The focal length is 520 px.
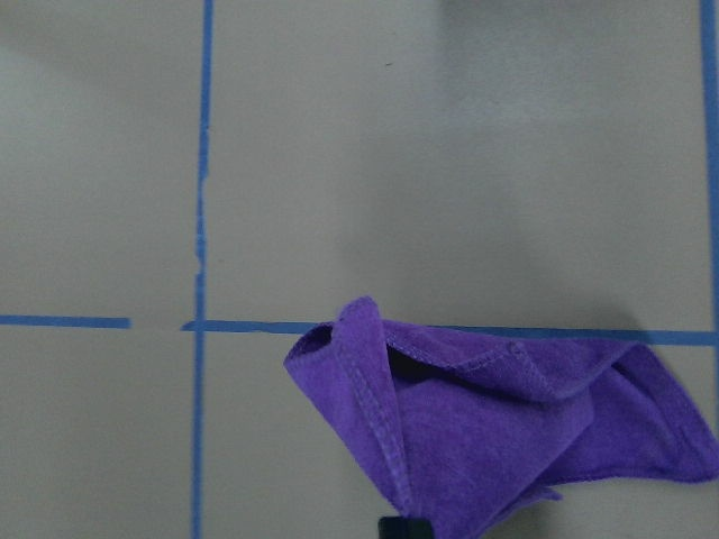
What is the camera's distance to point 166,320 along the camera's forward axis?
0.47 m

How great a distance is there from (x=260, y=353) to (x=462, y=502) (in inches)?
11.50

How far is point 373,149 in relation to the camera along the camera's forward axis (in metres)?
0.43

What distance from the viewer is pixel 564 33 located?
1.289 feet

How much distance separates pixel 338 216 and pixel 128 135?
22.6 centimetres

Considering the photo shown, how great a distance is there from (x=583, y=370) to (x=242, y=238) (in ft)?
0.95

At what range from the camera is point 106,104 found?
0.50 meters

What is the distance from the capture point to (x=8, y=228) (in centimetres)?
52.5

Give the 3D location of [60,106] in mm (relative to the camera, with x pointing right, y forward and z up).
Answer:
(-300, 517, 161)

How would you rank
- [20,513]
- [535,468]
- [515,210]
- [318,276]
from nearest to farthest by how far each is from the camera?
[535,468], [515,210], [318,276], [20,513]

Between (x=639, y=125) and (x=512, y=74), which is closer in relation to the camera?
(x=639, y=125)

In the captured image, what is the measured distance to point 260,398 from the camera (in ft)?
1.45

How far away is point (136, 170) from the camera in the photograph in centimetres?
48.8

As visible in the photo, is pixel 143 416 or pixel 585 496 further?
pixel 143 416

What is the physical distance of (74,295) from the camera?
49.8 centimetres

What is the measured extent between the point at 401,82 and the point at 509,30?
0.09 metres

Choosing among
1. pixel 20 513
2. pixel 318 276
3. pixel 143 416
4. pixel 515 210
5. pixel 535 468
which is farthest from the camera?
pixel 20 513

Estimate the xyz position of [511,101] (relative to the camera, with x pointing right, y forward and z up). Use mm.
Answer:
(116, 400, 128)

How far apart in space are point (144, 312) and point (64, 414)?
13.0 centimetres

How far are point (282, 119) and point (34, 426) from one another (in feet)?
1.24

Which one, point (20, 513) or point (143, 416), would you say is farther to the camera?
point (20, 513)

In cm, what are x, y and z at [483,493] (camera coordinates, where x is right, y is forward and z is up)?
(4.5, 19.0, -8.3)

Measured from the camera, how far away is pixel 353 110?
0.43 m
